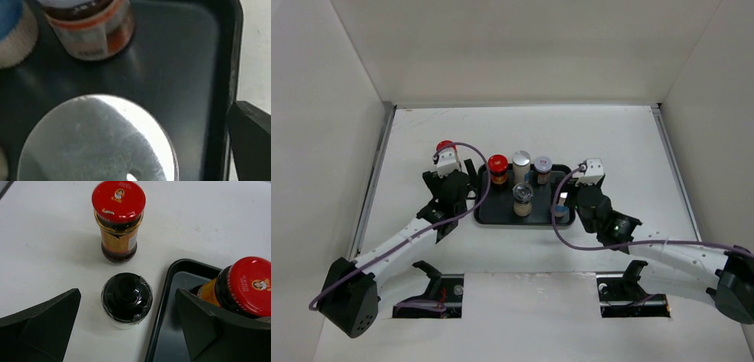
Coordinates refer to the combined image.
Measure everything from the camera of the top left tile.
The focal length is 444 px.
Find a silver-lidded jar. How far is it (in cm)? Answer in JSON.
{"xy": [97, 177], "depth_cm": 15.5}
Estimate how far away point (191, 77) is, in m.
0.322
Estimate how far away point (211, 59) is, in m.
0.325
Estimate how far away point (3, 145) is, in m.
0.321
